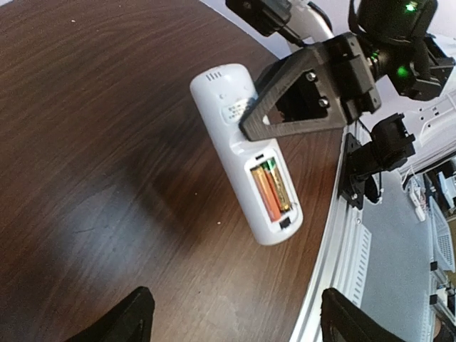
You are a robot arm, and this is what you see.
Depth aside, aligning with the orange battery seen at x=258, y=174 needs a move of 0.6 inches right and 0.7 inches up.
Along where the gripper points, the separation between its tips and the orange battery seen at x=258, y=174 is 3.7 inches.
